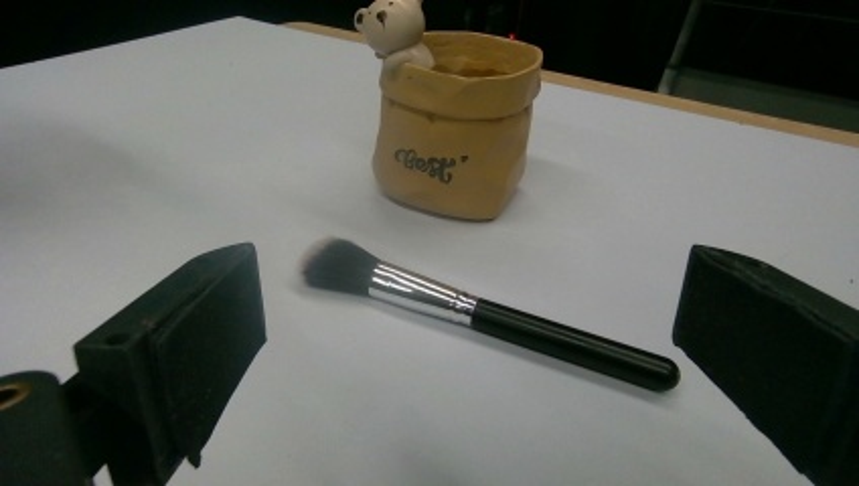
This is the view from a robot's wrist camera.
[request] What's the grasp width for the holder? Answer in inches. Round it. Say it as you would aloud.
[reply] Three inches.
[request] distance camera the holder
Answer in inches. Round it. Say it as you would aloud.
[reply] Eight inches.
